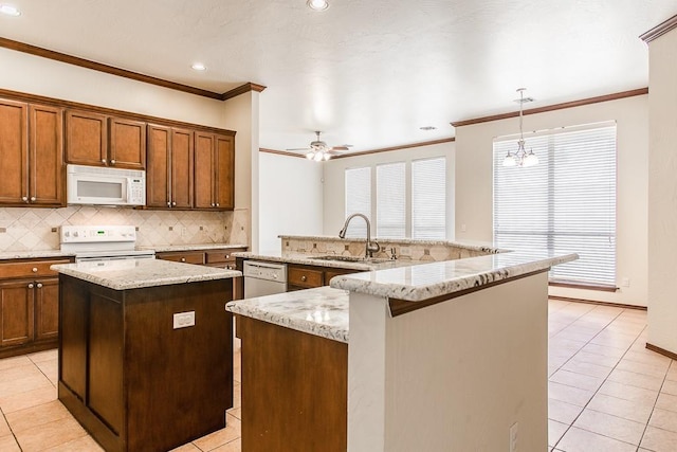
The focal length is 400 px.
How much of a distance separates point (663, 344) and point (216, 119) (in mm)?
5459

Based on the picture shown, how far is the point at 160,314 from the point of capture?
2.11m

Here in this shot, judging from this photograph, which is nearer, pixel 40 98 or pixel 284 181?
pixel 40 98

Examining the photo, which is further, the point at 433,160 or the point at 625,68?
the point at 433,160

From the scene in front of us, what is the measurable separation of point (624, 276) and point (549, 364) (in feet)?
9.27

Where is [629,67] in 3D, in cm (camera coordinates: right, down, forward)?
(319, -174, 437)

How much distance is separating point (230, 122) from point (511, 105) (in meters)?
3.98

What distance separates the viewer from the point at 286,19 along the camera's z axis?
3.31 meters

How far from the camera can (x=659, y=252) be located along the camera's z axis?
3.61 m

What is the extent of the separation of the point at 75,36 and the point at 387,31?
2811 millimetres

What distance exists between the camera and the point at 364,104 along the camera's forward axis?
578 cm

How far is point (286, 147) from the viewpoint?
29.4ft

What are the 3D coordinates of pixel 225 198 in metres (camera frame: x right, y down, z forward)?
(-1.47, -0.36, 5.22)

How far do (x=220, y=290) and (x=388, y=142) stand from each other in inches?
267

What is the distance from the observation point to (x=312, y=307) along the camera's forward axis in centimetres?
142

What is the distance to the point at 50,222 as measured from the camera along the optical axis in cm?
411

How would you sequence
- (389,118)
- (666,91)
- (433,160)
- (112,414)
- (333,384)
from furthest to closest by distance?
(433,160) > (389,118) > (666,91) > (112,414) > (333,384)

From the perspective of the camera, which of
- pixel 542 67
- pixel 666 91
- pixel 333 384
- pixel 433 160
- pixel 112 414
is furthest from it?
pixel 433 160

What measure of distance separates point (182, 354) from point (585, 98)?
5902 mm

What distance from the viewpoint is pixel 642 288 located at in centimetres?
521

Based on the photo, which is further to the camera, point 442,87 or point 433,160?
point 433,160

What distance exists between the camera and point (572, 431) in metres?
2.36

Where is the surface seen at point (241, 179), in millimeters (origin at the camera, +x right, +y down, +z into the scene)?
(-1254, -603, 5172)
